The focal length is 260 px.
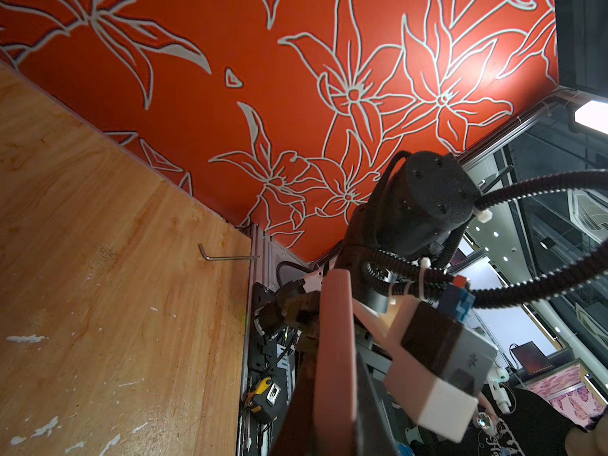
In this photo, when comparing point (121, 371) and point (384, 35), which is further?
point (384, 35)

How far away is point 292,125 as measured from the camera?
65.1 cm

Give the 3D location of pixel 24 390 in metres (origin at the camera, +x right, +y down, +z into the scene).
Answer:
(-0.282, 0.153, 0.294)

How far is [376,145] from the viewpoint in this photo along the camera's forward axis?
2.308ft

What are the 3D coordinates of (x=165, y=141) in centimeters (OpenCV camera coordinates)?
(-33.2, -19.8, 64.9)

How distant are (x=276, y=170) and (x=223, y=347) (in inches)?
16.91

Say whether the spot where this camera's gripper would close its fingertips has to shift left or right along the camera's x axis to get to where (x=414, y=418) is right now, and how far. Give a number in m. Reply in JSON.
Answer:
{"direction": "right", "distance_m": 0.039}

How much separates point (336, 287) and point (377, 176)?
2.404 ft

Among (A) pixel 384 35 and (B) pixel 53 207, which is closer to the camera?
(B) pixel 53 207

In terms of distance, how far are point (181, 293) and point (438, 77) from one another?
2.418 feet

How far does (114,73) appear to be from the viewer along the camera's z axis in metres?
0.559

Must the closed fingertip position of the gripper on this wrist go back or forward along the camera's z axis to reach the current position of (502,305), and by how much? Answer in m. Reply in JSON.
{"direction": "forward", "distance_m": 0.029}

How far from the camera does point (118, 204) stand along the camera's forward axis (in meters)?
0.492

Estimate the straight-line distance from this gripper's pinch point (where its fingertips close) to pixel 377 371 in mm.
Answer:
106

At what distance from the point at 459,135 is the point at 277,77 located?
0.539 meters

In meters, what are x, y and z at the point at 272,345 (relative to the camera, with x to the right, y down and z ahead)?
(-0.066, 0.241, 0.582)

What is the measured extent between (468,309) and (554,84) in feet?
2.970

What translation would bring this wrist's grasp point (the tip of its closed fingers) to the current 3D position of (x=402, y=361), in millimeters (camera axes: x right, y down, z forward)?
(41, 14, 30)

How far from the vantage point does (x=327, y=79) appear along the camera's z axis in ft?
1.943

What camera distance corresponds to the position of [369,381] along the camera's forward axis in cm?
7.7

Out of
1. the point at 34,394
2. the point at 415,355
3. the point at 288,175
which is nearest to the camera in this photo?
the point at 415,355

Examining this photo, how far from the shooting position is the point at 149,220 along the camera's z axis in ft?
1.728

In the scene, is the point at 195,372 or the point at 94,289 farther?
the point at 195,372

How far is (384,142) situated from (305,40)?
31.5 centimetres

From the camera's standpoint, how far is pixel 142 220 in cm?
51.2

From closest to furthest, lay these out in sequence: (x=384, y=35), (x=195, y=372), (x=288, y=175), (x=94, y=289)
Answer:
(x=94, y=289) < (x=195, y=372) < (x=384, y=35) < (x=288, y=175)

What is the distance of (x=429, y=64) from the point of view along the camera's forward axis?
0.585 metres
